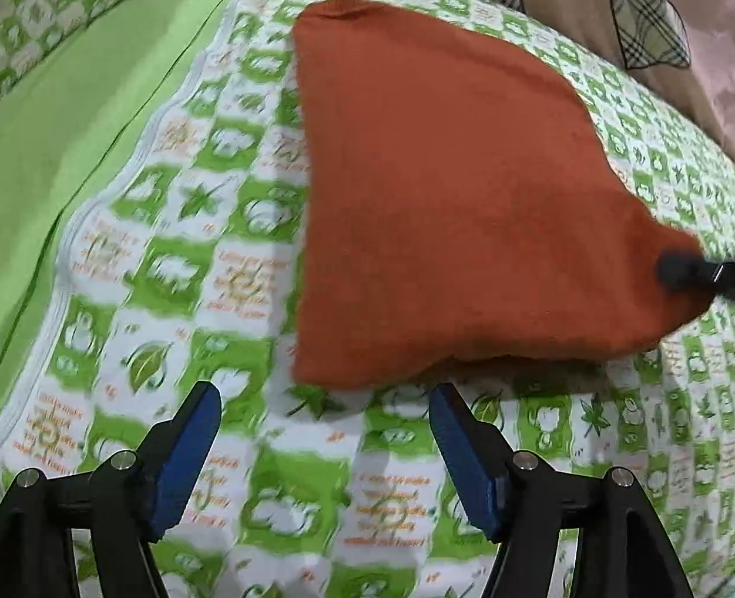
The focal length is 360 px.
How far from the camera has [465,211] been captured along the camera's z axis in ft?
0.54

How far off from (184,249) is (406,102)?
5.90 inches

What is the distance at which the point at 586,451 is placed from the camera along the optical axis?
0.552 ft

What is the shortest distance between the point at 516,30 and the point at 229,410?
1.593 ft

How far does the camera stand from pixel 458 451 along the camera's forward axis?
0.09 metres

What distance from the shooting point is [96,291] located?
144mm

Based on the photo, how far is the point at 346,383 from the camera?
143 millimetres

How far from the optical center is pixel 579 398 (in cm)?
18.1

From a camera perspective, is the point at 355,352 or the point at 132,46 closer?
the point at 355,352

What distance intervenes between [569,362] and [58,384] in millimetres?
272

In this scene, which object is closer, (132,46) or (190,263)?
(190,263)

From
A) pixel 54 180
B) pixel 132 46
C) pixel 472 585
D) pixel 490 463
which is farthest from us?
pixel 132 46

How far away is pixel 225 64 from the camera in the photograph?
0.23 m

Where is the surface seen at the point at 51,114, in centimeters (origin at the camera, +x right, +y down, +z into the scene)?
(-25.7, -15.5, 18.6)

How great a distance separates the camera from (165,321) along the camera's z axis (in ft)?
0.50

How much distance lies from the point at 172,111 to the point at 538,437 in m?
0.31

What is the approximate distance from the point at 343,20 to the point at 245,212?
8.04 inches

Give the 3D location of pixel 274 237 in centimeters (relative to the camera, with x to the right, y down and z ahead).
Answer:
(-4.8, -3.2, 18.4)

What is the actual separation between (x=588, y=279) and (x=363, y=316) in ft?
0.42

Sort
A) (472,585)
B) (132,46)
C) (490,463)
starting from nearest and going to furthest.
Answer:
(490,463) < (472,585) < (132,46)

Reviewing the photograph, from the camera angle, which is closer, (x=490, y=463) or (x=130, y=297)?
(x=490, y=463)

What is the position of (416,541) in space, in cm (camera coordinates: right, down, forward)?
(2.4, 10.5, 13.2)

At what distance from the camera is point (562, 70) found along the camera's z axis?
1.087ft
